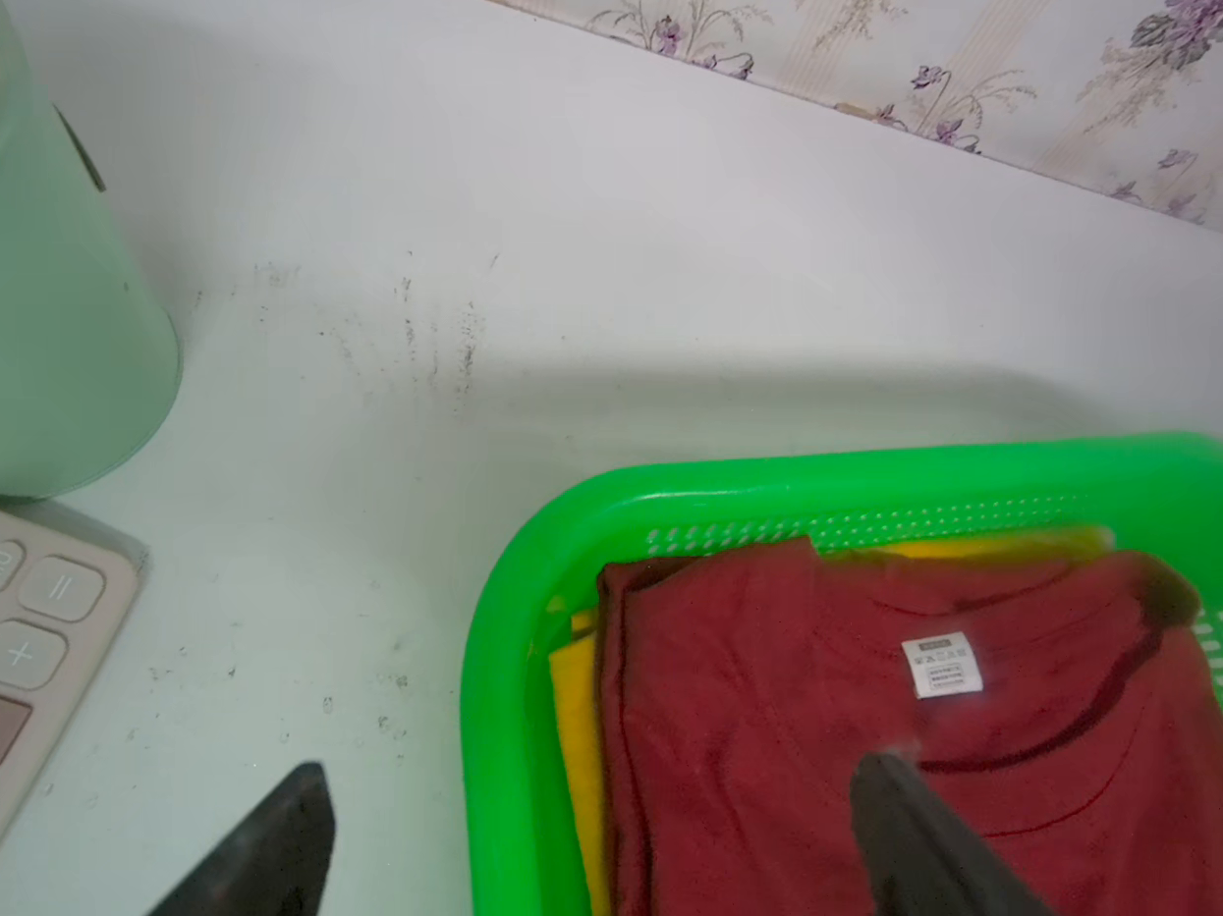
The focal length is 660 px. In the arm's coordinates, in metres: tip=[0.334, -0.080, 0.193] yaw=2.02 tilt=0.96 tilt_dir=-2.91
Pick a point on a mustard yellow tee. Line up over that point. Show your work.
Mustard yellow tee: pixel (574, 731)
Where the gripper would land: (499, 775)
Offset right in the picture ≈ 0.035 m
Offset up in the picture ≈ 0.012 m
Picture right, in the arm's axes = (cos(yaw), sin(yaw)) = (cos(2.02), sin(2.02)) = (-0.434, 0.901)
Picture up, in the arm's axes = (-sin(yaw), cos(yaw)) = (-0.901, -0.434)
Move = offset right × picture right + offset up × picture up = 0.035 × (-0.434, 0.901) + 0.012 × (-0.901, -0.434) = (-0.026, 0.026) m
Target = tip + move = (0.334, -0.080) + (-0.026, 0.026) = (0.308, -0.054) m
Distance to move = √((-0.026)² + 0.026²) = 0.037 m
Lined up before moving (within 0.02 m)? 0.037 ≥ 0.02, so no
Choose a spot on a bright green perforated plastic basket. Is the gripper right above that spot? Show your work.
Bright green perforated plastic basket: pixel (845, 471)
Where the gripper would land: (499, 775)
Offset right in the picture ≈ 0.125 m
Offset up in the picture ≈ 0.095 m
Picture right, in the arm's axes = (cos(yaw), sin(yaw)) = (cos(2.02), sin(2.02)) = (-0.434, 0.901)
Picture up, in the arm's axes = (-sin(yaw), cos(yaw)) = (-0.901, -0.434)
Move = offset right × picture right + offset up × picture up = 0.125 × (-0.434, 0.901) + 0.095 × (-0.901, -0.434) = (-0.140, 0.071) m
Target = tip + move = (0.334, -0.080) + (-0.140, 0.071) = (0.194, -0.009) m
Distance to move = √((-0.140)² + 0.071²) = 0.157 m
Lined up (within 0.02 m)? 0.157 ≥ 0.02, so no
